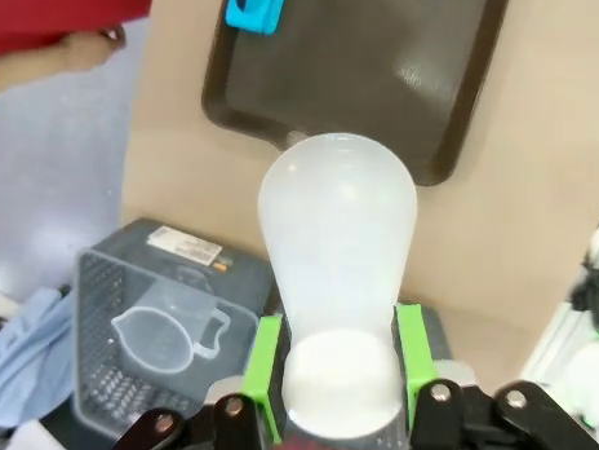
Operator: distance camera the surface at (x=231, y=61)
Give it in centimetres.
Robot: 50.1
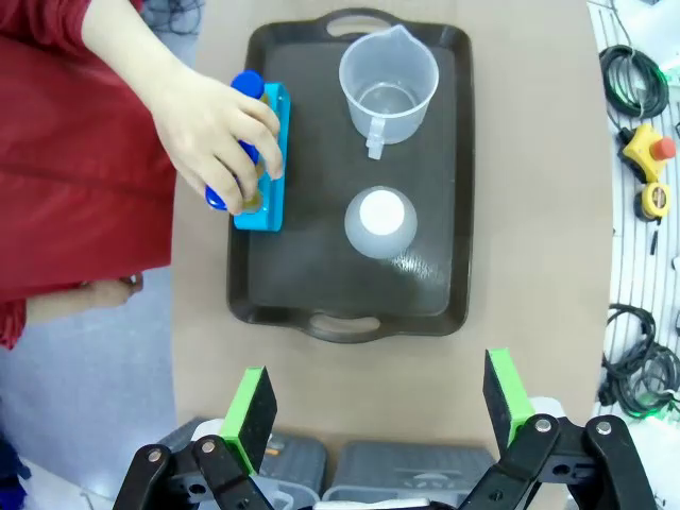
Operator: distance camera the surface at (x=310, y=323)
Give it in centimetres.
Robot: 45.3
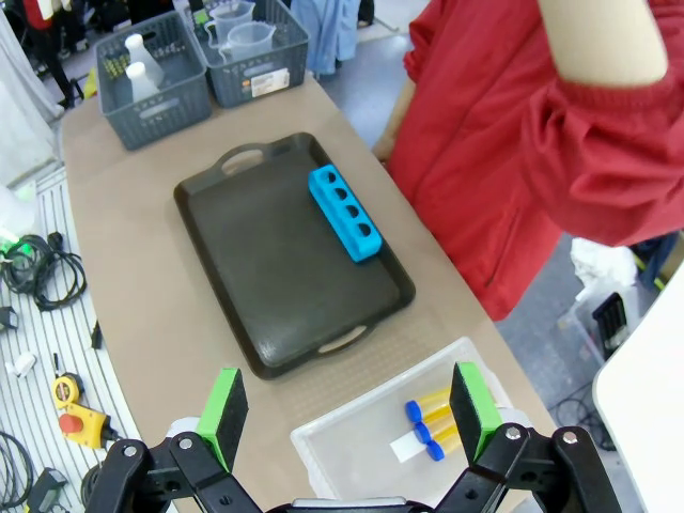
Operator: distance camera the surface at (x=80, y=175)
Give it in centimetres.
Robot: 68.0
